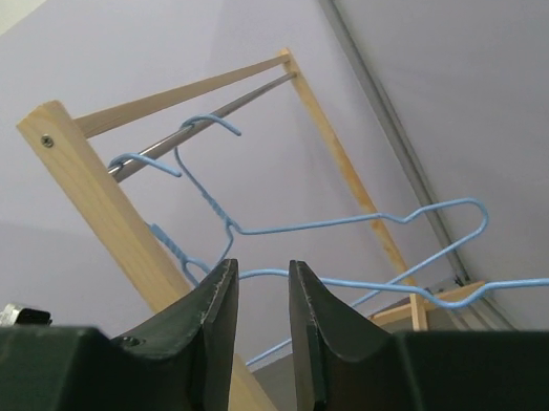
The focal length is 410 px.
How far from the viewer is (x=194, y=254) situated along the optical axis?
3.074 ft

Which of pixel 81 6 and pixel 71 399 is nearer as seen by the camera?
pixel 71 399

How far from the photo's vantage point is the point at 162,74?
83.6 centimetres

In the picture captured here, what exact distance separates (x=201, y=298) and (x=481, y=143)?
49.9 centimetres

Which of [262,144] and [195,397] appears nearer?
[195,397]

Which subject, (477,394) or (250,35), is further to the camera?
(250,35)

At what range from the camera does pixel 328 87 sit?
83.8cm

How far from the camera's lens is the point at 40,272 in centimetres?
95.4

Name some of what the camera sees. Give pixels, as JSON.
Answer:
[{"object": "hangers", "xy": [351, 222]}]

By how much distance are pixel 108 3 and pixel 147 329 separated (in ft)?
2.91

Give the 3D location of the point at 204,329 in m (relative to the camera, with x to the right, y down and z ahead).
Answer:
(-0.014, 0.025, 0.081)

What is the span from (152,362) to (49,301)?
3.569 ft

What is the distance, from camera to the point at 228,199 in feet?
2.96

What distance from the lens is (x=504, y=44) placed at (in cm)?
35.7

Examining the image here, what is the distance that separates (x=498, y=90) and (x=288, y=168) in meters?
0.51

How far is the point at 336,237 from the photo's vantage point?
36.38 inches

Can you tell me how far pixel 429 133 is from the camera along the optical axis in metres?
0.68

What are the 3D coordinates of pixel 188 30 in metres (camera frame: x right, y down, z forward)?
(-0.170, -0.344, 0.813)
